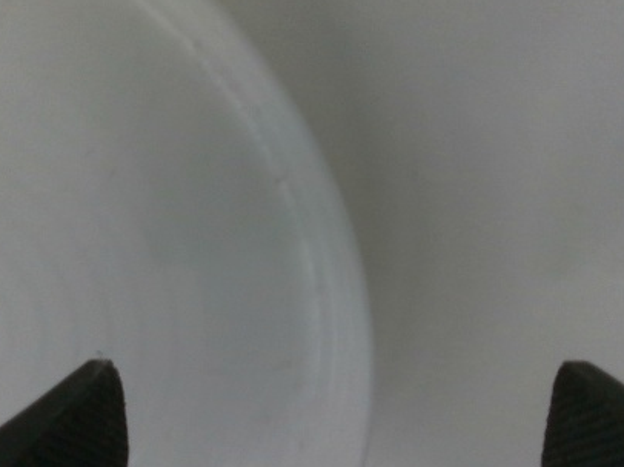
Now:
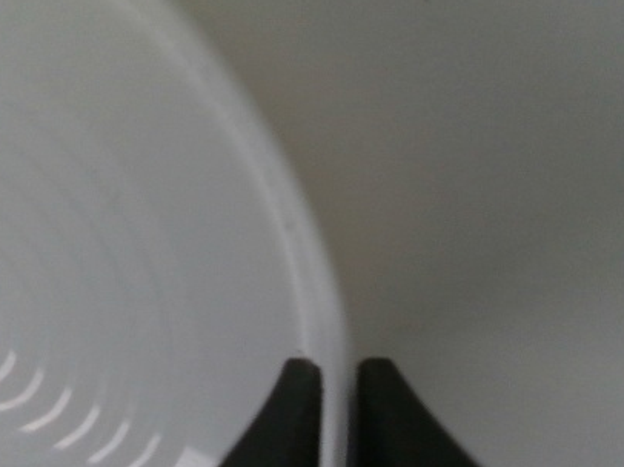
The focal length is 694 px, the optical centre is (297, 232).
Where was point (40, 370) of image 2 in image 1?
out of view
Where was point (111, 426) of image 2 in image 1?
out of view
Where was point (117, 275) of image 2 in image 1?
out of view
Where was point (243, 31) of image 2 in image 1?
out of view
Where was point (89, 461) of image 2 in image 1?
out of view
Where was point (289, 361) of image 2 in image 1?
on the gripper
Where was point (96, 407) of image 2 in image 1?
out of view
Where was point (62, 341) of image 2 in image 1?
out of view
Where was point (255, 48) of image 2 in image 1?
out of view
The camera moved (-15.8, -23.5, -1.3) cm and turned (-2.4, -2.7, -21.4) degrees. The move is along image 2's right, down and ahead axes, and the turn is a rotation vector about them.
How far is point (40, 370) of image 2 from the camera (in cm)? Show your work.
Same point in image 1: out of view, so can't triangulate
Depth by eye: about 16.3 cm
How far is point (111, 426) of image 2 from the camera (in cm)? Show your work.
Same point in image 1: out of view, so can't triangulate
Depth by eye: about 16.2 cm
